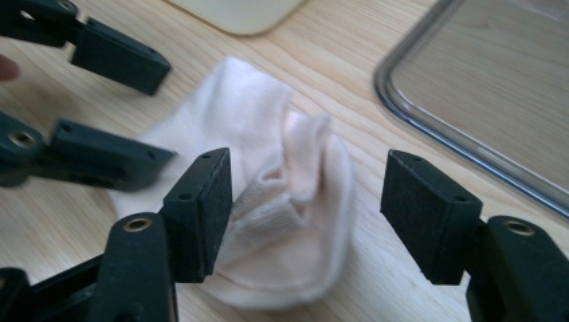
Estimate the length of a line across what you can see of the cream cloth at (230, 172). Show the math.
Physical span ≈ 10.0 cm
Edges: (167, 118), (340, 268)
Apparent span = √((340 − 167)² + (268 − 118)²) = 229 px
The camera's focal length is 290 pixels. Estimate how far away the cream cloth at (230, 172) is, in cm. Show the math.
Distance from the camera = focal length × physical span ÷ apparent span = 290 × 10.0 ÷ 229 = 12.7 cm
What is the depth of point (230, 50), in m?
0.18
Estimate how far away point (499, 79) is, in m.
0.17
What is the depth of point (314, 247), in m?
0.12
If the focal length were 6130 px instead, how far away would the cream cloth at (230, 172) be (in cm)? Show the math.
Distance from the camera = focal length × physical span ÷ apparent span = 6130 × 10.0 ÷ 229 = 267.7 cm
